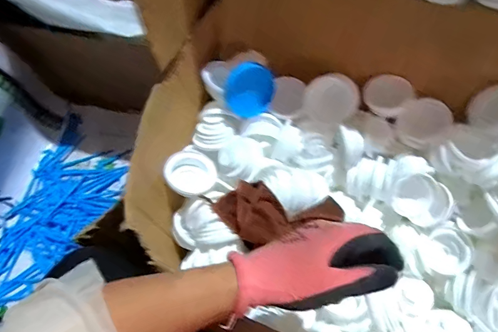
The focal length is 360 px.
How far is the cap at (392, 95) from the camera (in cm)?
58.3
